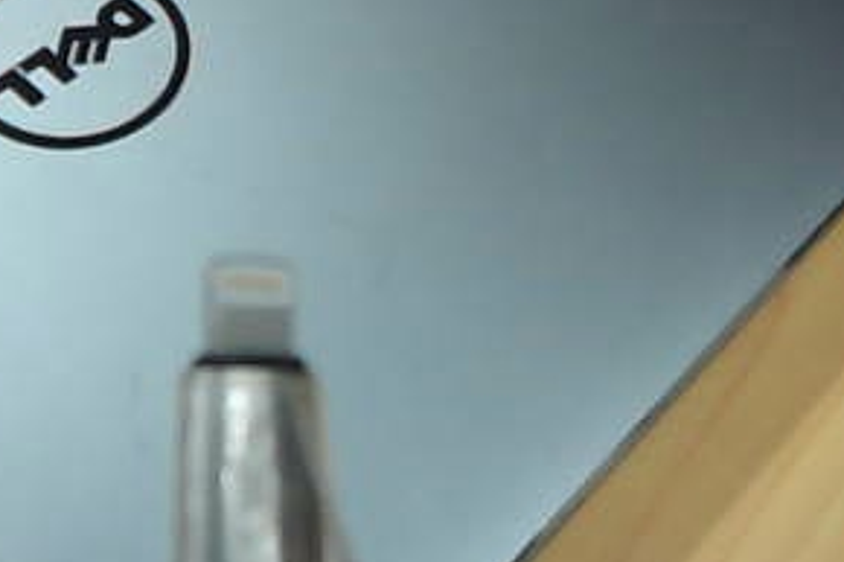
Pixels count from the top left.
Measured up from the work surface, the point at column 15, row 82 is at 21 millimeters.
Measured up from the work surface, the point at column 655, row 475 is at 0 millimeters.
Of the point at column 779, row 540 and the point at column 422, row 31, the point at column 779, row 540 is lower.
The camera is 205 millimeters above the work surface.
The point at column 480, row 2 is 20 millimeters above the work surface.
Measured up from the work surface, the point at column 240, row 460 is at 120 millimeters.
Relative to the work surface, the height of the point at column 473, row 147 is 20 millimeters.
